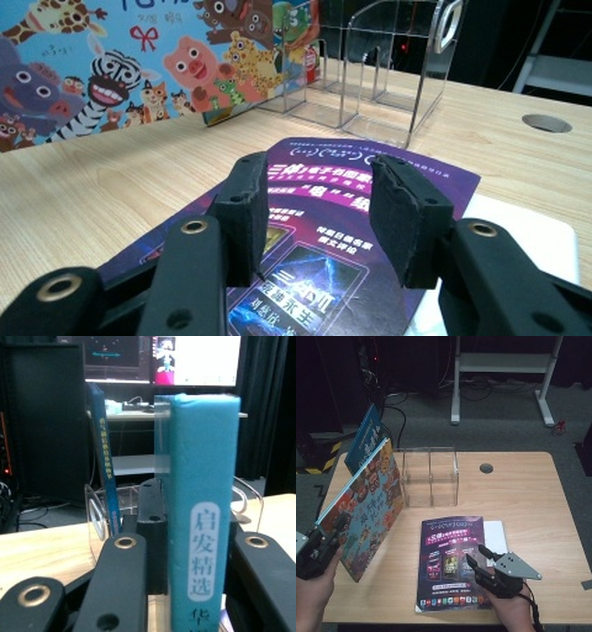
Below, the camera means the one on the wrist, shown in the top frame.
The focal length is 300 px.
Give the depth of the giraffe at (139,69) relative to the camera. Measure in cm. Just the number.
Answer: 28.8
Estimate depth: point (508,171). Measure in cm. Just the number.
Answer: 28.9
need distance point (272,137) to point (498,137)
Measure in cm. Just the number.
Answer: 25.8
